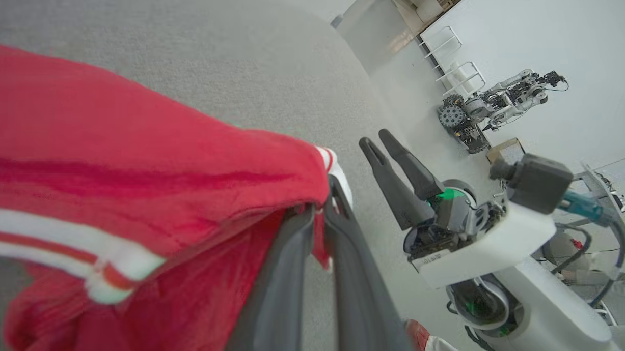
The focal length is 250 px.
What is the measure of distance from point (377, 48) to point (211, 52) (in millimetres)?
2437

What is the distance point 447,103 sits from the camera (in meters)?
2.39

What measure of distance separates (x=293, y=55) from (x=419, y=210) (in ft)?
0.90

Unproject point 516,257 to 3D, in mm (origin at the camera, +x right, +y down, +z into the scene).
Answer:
(125, 51, 151)

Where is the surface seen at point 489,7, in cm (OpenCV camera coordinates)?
(206.3, -195.8, 277.2)

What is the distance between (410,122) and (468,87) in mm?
1432

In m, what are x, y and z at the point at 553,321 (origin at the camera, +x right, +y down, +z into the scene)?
(0.167, 0.101, 0.166)

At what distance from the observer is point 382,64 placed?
2.20 meters

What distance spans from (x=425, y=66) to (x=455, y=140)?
1175mm

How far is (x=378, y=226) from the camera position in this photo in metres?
0.33

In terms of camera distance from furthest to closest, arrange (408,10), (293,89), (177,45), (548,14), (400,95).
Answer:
1. (408,10)
2. (548,14)
3. (400,95)
4. (293,89)
5. (177,45)

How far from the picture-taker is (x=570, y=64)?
2.50m

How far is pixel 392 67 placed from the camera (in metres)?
2.33

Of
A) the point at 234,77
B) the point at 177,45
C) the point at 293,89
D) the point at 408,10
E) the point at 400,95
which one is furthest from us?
the point at 408,10

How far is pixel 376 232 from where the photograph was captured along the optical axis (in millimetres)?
328

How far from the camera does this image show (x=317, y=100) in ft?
1.11

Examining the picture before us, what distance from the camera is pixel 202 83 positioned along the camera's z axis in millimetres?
217

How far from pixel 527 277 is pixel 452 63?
368.3cm

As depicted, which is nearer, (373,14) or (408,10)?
(373,14)

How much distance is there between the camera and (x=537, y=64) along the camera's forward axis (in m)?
2.65

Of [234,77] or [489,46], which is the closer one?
[234,77]

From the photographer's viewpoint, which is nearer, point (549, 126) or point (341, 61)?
point (341, 61)

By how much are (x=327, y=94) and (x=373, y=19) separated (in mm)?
2839
